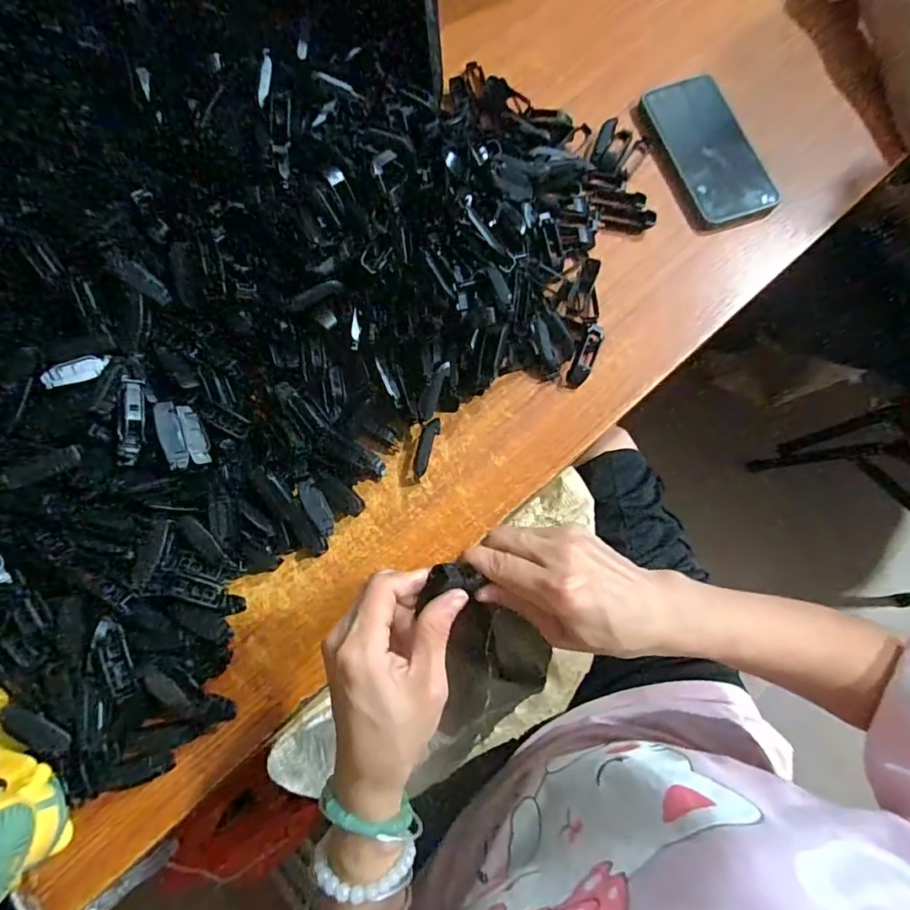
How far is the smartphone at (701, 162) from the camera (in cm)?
50.4
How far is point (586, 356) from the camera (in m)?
0.446
